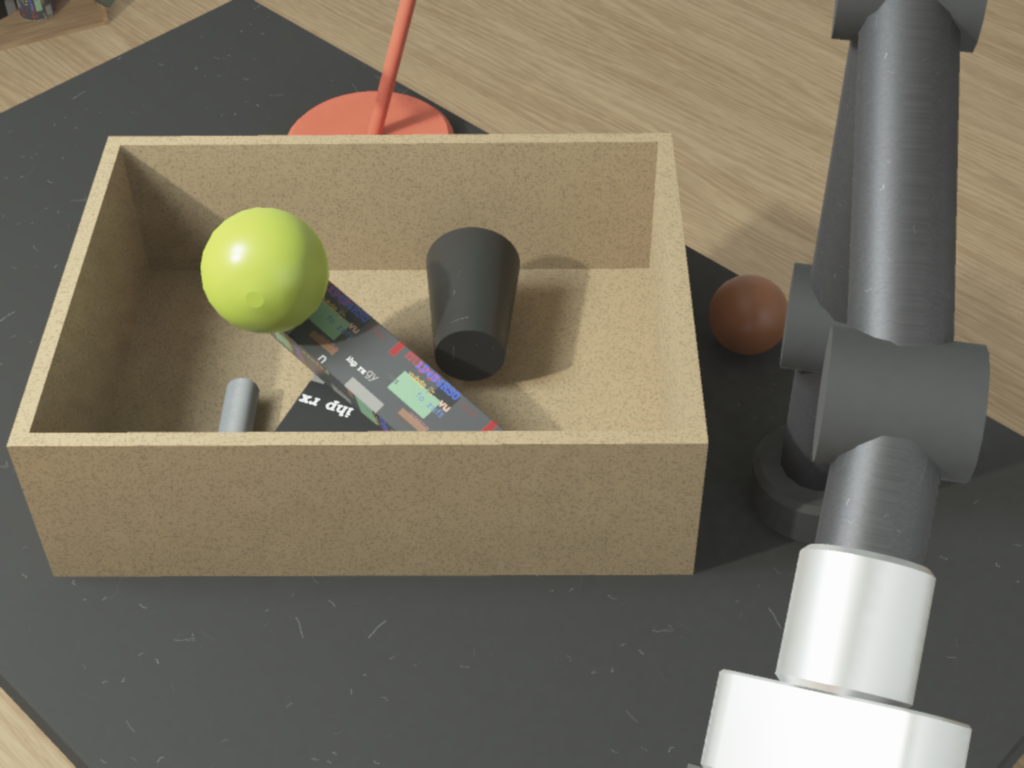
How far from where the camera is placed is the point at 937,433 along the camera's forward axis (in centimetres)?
64.3

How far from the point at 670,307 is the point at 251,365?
307 mm

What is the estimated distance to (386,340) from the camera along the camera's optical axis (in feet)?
3.27

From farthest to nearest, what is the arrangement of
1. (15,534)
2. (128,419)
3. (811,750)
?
(128,419) > (15,534) > (811,750)

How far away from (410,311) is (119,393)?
0.709ft

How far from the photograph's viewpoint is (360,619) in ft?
3.04

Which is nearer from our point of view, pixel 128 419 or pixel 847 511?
pixel 847 511

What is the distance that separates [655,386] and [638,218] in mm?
136

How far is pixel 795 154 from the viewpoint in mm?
2513

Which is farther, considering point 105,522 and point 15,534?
point 15,534

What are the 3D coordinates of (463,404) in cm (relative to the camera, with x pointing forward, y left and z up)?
(97.2, 3.1, -1.3)

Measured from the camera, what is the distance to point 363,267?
1151 mm

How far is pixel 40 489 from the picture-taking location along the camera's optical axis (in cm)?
89.3

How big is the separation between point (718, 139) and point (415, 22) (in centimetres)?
64.6

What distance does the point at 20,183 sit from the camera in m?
1.24

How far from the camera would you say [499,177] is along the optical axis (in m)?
1.09

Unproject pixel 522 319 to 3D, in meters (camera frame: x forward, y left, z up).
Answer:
(1.112, -0.008, 0.047)
